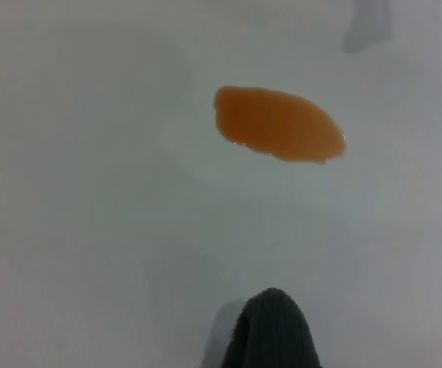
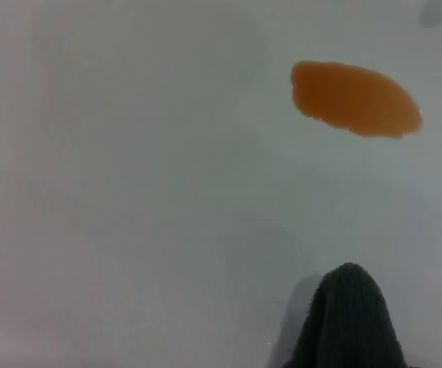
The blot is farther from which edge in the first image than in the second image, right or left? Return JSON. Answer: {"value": "right"}
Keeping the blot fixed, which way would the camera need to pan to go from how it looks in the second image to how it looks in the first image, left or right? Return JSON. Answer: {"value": "right"}
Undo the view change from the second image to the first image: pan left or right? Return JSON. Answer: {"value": "left"}
